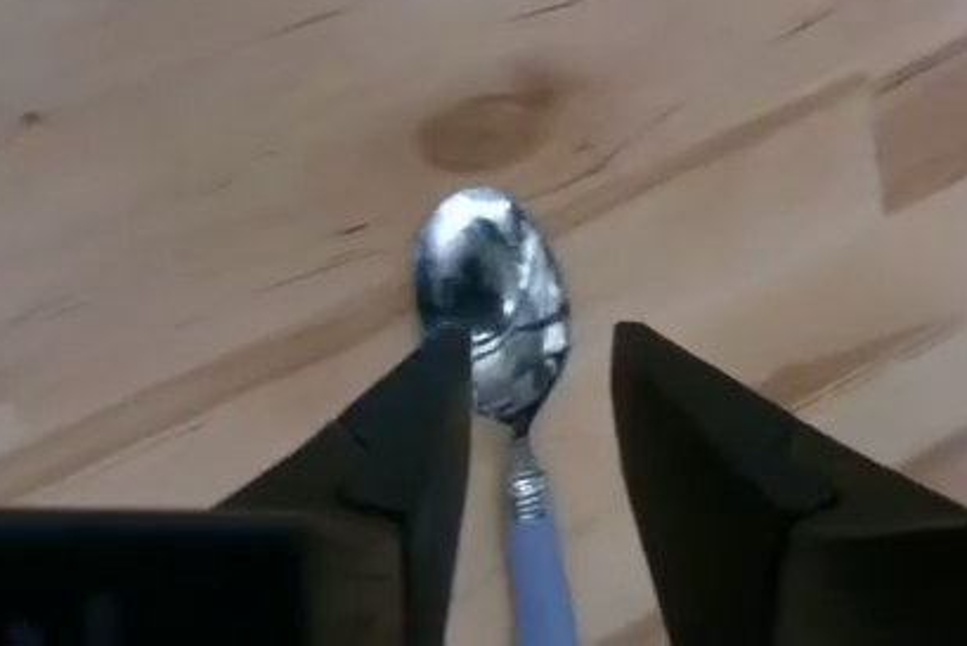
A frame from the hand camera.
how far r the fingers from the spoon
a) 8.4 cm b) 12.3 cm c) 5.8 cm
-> c
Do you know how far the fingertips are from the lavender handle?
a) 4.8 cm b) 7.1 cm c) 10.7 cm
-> c
